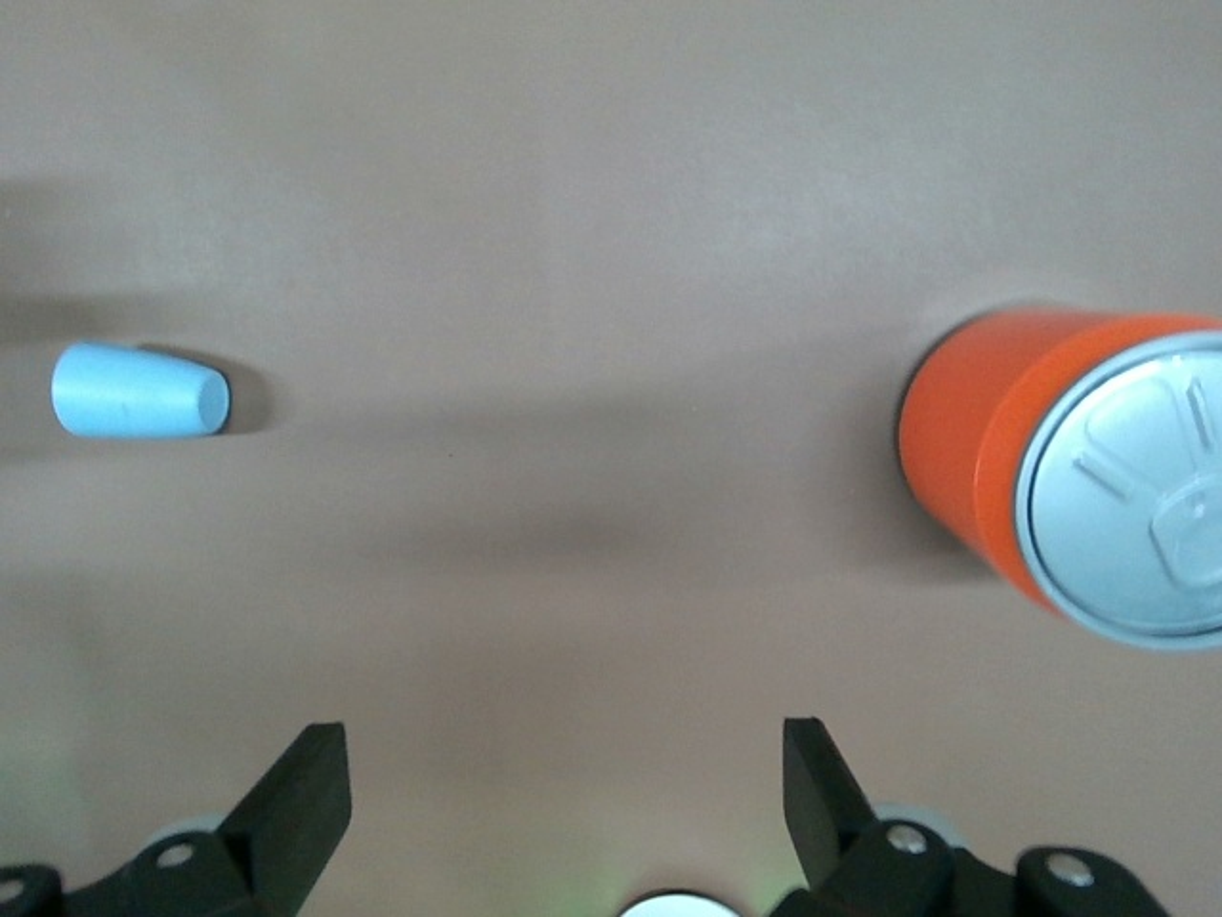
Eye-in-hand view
### From this photo, how wide is the cup?
1) 7 centimeters
2) 10 centimeters
1) 7 centimeters

### Find the distance between the cup and the camera.
1) 56 centimeters
2) 79 centimeters
1) 56 centimeters

### So how far away from us is the orange can in this picture?
1) 38 centimeters
2) 59 centimeters
1) 38 centimeters

